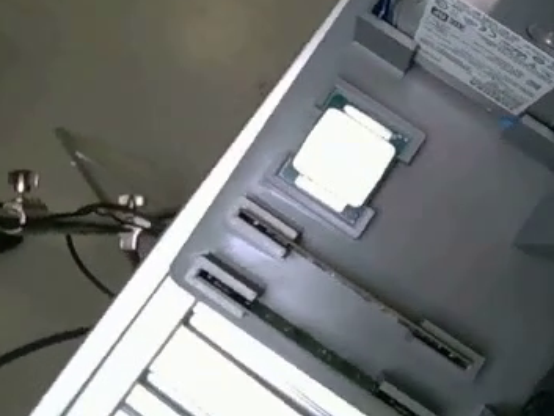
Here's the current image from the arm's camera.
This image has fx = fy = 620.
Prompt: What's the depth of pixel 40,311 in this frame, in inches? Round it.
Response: 47

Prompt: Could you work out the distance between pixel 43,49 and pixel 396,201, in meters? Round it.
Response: 1.10

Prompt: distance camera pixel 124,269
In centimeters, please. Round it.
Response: 116

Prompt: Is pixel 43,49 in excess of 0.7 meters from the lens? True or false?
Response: true

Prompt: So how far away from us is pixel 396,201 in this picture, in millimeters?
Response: 323

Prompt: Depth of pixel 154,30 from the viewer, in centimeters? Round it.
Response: 122

